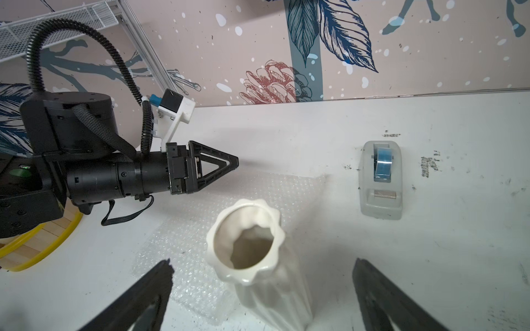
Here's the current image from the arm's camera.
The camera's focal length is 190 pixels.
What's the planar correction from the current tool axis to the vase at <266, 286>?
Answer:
Right: 1 mm; down: 27 mm.
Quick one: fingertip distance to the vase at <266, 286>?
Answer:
28 mm.
